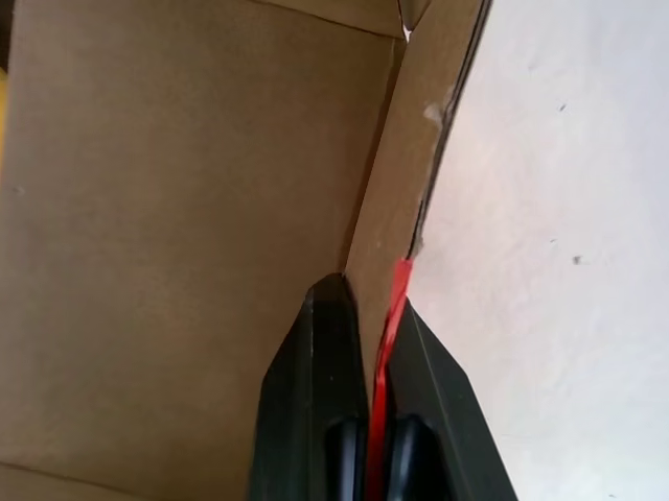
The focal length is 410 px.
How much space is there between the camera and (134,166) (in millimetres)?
111

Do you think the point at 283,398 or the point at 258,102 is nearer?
the point at 283,398

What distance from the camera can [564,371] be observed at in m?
0.132

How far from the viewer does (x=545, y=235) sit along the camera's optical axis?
129 mm

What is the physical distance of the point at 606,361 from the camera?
129mm

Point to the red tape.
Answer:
(396, 299)

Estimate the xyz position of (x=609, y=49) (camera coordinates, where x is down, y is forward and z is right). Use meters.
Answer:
(-0.059, 0.119, 0.082)

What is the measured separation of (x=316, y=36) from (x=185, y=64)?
0.036m

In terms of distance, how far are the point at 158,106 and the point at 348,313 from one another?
0.078 metres

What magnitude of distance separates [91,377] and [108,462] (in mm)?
27

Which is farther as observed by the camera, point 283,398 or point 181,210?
point 181,210

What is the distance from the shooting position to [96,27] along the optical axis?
0.342ft

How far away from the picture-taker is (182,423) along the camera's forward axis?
0.119 m

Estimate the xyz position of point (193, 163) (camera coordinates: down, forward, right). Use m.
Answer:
(-0.024, 0.112, -0.036)

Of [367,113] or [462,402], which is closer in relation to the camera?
[462,402]

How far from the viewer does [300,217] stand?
4.48 inches

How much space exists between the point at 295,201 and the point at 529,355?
91 millimetres

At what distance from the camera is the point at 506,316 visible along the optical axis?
13.4 centimetres
